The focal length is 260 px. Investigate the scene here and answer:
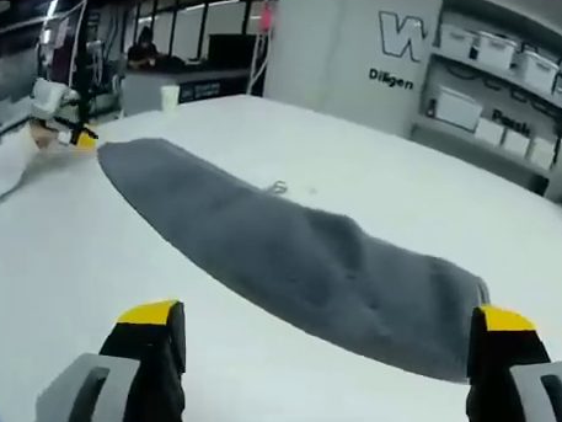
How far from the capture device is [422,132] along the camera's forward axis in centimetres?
209.4

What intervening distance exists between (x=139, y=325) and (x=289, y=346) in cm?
16.1

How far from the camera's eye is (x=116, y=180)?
40.1 cm

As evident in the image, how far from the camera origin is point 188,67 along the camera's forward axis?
2262 millimetres

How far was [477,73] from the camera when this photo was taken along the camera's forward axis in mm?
1600

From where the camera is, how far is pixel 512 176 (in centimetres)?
172.4

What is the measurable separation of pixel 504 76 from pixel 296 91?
2.042 m

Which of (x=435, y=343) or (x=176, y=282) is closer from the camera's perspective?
(x=435, y=343)

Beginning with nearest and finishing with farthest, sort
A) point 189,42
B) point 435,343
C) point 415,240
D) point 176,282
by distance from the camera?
point 435,343
point 176,282
point 415,240
point 189,42

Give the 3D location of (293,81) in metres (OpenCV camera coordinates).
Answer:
(0.102, -1.375, 2.550)

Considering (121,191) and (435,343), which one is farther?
(121,191)

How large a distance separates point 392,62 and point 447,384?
2602mm

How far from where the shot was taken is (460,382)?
168mm

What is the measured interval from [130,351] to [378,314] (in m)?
0.229

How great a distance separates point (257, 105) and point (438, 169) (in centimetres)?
71.9

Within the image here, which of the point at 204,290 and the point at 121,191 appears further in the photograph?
the point at 121,191

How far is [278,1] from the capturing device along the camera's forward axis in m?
2.165

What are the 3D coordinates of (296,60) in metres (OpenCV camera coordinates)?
(0.128, -1.567, 2.414)

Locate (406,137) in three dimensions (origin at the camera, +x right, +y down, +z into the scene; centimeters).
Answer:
(121.8, -71.6, 227.0)

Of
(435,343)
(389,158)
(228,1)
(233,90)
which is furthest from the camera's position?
(228,1)

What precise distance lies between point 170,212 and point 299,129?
0.526m

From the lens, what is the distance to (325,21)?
207.7 centimetres

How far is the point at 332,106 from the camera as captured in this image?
2.569 meters
